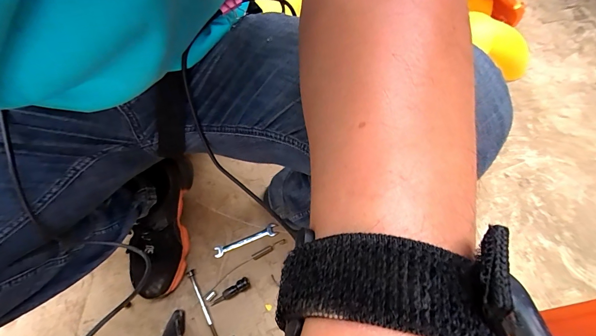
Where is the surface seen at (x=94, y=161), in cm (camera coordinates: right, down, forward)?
(-24.5, -0.8, 36.6)

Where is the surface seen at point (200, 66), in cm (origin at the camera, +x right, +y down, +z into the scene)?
(-10.9, -11.3, 34.0)

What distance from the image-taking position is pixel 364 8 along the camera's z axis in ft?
0.39

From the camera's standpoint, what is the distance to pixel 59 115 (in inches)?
13.17

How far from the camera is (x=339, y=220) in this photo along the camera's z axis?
86 millimetres

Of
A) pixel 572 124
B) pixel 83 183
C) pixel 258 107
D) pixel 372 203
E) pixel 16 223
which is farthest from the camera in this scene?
pixel 572 124

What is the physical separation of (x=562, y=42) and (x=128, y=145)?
105.3 cm

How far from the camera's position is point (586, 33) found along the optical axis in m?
0.78

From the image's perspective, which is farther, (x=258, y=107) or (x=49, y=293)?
(x=49, y=293)

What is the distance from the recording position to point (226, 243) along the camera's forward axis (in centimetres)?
61.1

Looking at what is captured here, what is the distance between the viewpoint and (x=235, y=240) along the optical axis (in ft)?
2.02

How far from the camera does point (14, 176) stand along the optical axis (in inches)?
12.02

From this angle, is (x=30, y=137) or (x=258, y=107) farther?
(x=30, y=137)

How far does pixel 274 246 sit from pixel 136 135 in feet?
1.09

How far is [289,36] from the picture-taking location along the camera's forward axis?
0.26 metres

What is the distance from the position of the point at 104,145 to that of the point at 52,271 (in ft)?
0.58

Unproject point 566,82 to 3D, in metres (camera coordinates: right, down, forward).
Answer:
(0.653, -0.207, 0.739)

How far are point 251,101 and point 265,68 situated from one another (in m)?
0.03

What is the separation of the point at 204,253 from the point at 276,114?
0.44 metres

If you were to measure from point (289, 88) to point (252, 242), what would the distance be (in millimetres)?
430

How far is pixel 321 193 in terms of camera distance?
99 millimetres

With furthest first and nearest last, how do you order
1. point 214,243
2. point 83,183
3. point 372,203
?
point 214,243
point 83,183
point 372,203

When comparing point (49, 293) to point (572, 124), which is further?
point (572, 124)
